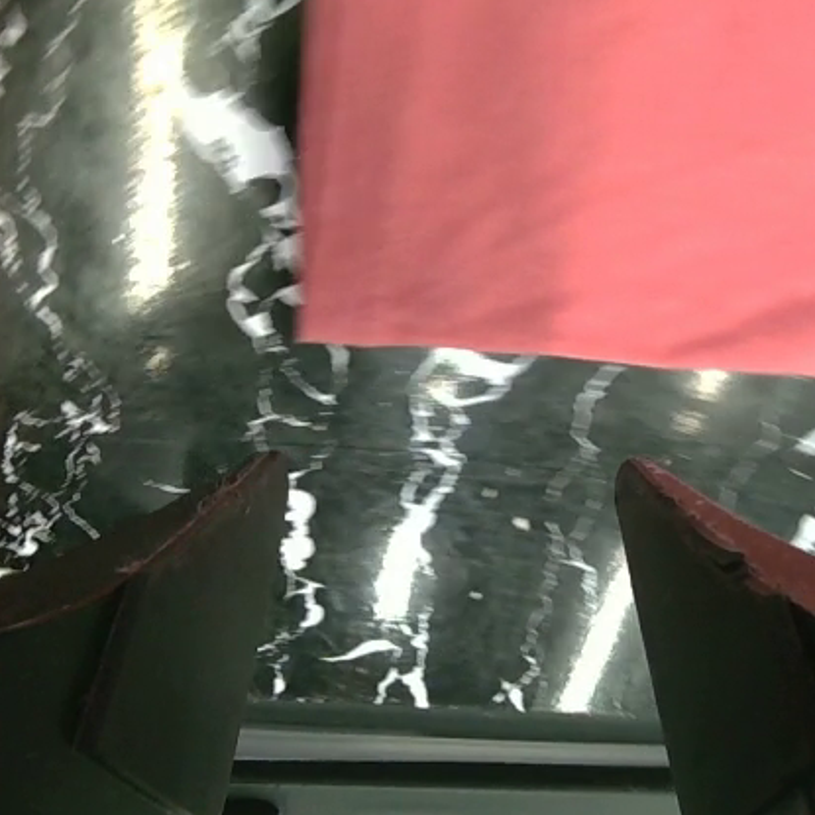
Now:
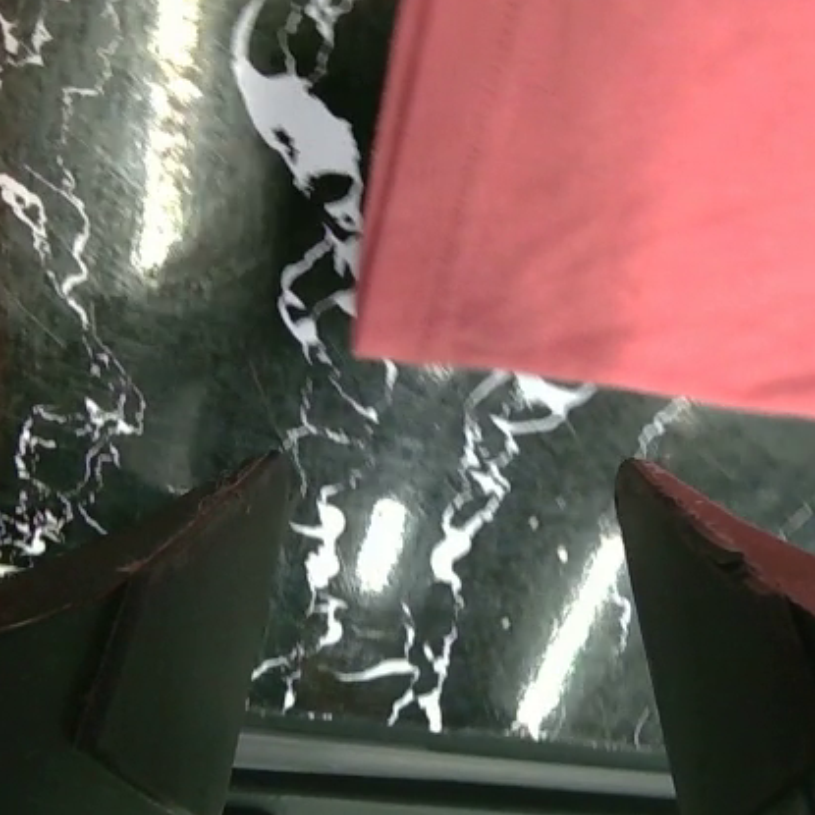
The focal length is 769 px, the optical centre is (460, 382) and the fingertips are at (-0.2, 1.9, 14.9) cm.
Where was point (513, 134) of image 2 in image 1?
[423, 129]
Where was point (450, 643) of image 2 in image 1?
[426, 618]
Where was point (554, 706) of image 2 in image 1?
[533, 676]
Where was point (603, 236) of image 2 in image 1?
[519, 216]
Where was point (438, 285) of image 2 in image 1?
[371, 271]
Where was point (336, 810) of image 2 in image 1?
[336, 795]
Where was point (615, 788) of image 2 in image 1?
[602, 760]
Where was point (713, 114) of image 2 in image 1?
[602, 98]
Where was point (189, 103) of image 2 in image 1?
[133, 124]
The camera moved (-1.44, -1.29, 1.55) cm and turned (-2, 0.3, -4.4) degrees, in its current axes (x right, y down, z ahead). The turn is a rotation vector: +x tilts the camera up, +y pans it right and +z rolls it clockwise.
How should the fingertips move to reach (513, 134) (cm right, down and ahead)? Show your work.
Match in image 1: (423, 129)
Lens distortion: small
With the camera's turn undone = (423, 129) rotated by (2, -0.3, 4.4) degrees = (439, 97)
Parallax in x = 439 - 513 = -74 px
Pixels from centre = 439 - 460 = -21 px
Depth = (focal length × move right - pixels from centre × move ahead) / parallax = (769 × (-1.44) - (-21) × 1.55) / (-74) = (-1107.36 - (-32.55)) / (-74) = -1074.81 / (-74) = 14.5 cm
Right of the camera = (x - centre x) × depth / focal length = (513 - 460) × 14.5 / 769 = 1.0 cm
Down from the camera = (y - centre y) × depth / focal length = (134 - 382) × 14.5 / 769 = -4.7 cm
From the fingertips = (right, down, depth) - fingertips = (1.0, -4.7, 14.5) - (-0.2, 1.9, 14.9) = (1.2, -6.6, -0.4) cm
Is that point where the fingertips would close? no
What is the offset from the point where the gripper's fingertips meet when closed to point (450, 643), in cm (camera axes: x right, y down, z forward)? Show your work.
Match in image 1: (426, 618)
Lens distortion: small
With the camera's turn undone = (426, 618) rotated by (2, -0.3, 4.4) degrees = (406, 586)
Parallax in y = 586 - 643 = -57 px
Pixels from centre = 586 - 382 = 204 px
Depth = (focal length × move down - pixels from centre × move ahead) / parallax = (769 × (-1.29) - 204 × 1.55) / (-57) = (-992.01 - 316.2) / (-57) = -1308.21 / (-57) = 23.0 cm
Right of the camera = (x - centre x) × depth / focal length = (450 - 460) × 23.0 / 769 = -0.3 cm
Down from the camera = (y - centre y) × depth / focal length = (643 - 382) × 23.0 / 769 = 7.8 cm
From the fingertips = (right, down, depth) - fingertips = (-0.3, 7.8, 23.0) - (-0.2, 1.9, 14.9) = (-0.1, 5.9, 8.1) cm
Is that point where the fingertips would close? no
